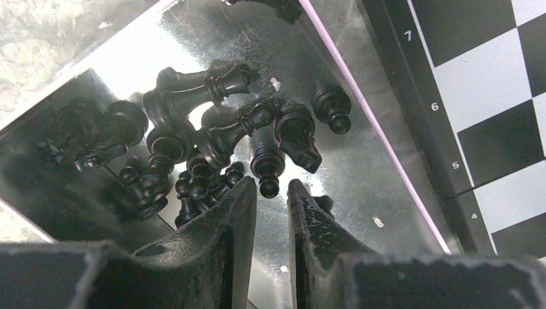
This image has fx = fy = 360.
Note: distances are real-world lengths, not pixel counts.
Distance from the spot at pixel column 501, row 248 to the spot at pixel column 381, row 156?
About 8.3 cm.
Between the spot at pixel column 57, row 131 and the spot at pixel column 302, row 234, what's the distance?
About 10.6 cm.
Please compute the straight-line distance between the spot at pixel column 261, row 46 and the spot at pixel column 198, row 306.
About 10.6 cm.
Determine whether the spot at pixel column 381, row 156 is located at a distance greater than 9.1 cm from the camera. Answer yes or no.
Yes.
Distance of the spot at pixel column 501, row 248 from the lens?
About 18.0 cm.
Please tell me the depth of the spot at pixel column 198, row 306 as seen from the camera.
About 5.7 cm.
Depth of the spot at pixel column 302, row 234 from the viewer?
About 8.6 cm.
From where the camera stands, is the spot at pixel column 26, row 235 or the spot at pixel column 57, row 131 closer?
The spot at pixel column 57, row 131.
